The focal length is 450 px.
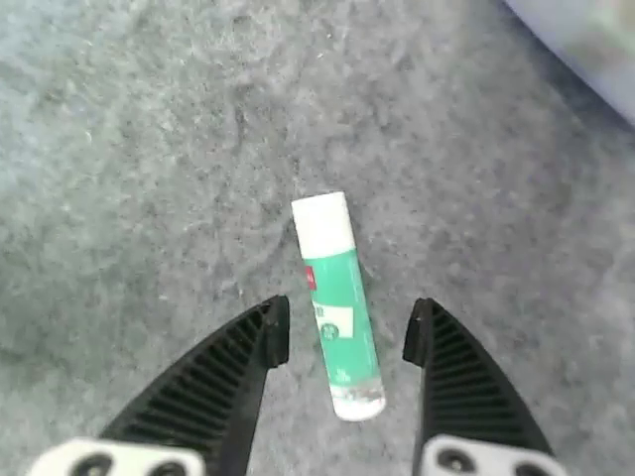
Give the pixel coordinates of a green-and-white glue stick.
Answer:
(336,297)

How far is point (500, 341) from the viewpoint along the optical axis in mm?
173

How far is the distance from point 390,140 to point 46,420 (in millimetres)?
170

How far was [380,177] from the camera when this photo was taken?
166 mm

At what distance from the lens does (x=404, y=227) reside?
168mm

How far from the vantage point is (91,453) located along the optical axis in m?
0.070

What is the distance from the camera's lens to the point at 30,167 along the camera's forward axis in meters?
0.164

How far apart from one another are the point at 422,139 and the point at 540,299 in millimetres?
76

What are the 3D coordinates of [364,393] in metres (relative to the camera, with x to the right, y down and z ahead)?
(0.014, 0.053, 0.155)

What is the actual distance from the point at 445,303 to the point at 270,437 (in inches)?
3.37

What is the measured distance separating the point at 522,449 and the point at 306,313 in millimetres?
101

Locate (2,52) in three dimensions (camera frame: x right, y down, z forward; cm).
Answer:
(-11.6, -6.7, 16.0)

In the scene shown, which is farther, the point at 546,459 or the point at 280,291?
the point at 280,291

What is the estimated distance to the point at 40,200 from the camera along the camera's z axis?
165 mm

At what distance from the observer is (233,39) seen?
16.1 cm

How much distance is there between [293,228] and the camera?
0.167 m
